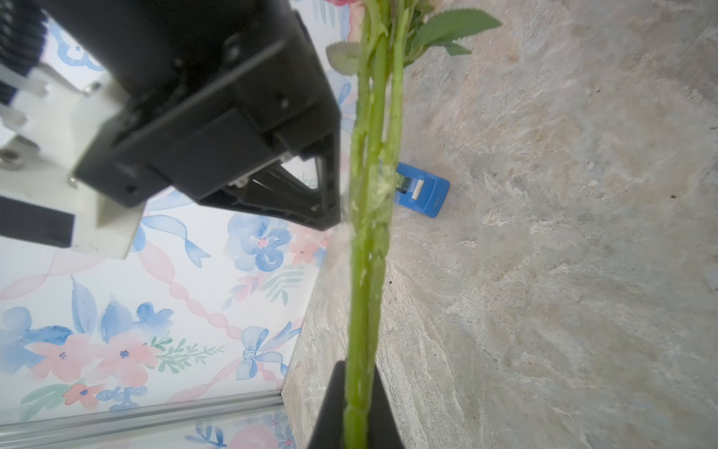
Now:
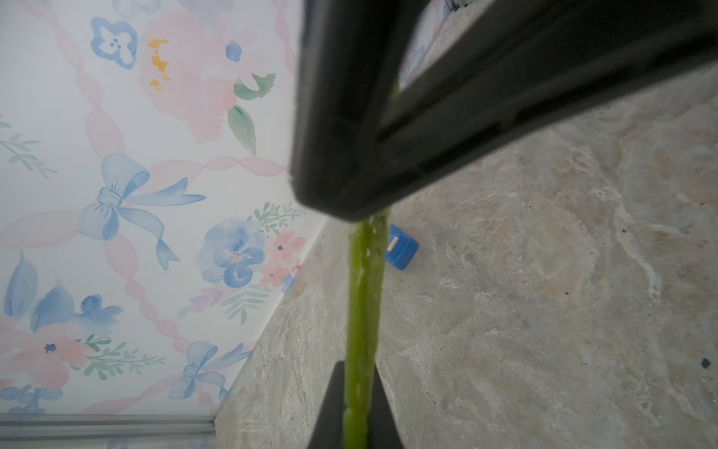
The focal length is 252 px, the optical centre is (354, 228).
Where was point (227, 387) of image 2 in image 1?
[286, 363]
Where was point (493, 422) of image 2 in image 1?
[576, 377]
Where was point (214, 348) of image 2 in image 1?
[265, 330]
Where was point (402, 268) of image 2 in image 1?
[434, 215]
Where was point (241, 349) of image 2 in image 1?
[290, 327]
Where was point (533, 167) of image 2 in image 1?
[597, 34]
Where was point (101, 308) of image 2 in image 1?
[155, 313]
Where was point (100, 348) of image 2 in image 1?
[165, 347]
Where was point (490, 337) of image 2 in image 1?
[558, 275]
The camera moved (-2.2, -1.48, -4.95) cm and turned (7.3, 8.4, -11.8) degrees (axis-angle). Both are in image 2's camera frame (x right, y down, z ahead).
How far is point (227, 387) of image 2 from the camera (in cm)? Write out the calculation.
Same point in image 1: (286, 363)
Lens distortion: small, but non-square pixels can throw off triangulation
Depth ≈ 62.3 cm
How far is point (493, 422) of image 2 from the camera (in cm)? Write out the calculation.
Same point in image 1: (576, 377)
Lens distortion: small, but non-square pixels can throw off triangulation
Depth ≈ 25.6 cm
